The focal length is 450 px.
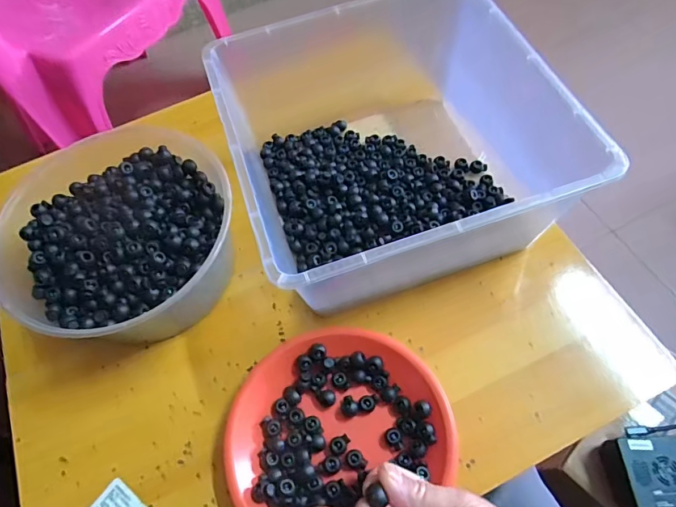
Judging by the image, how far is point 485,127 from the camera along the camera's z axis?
52.2 centimetres

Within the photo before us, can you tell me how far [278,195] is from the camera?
20.49 inches

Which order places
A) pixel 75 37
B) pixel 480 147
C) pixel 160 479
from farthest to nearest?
1. pixel 75 37
2. pixel 480 147
3. pixel 160 479

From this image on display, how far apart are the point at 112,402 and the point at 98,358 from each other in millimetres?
49

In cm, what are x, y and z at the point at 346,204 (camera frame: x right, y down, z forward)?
(1.0, -5.4, 49.6)

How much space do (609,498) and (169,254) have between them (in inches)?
22.31

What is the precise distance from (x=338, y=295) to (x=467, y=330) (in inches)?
5.34

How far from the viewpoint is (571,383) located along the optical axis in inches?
16.18

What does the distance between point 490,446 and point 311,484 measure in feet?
0.534

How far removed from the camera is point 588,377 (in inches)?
16.19

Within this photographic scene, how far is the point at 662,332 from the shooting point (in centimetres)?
95.2

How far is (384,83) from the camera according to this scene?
583 millimetres

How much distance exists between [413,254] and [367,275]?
4.9 centimetres

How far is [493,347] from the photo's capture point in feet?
1.425

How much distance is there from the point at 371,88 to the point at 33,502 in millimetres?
575

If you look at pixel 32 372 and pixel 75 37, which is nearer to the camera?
pixel 32 372

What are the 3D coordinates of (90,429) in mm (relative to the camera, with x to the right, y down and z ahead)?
(-241, 171, 428)

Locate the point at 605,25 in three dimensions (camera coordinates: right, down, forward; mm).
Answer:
(987, -840, 1676)

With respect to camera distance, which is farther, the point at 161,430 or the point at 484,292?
the point at 484,292

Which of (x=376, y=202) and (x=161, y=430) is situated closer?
(x=161, y=430)

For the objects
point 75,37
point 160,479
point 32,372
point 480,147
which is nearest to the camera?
point 160,479

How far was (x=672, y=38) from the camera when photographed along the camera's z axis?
5.281ft

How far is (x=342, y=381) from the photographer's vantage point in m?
0.419
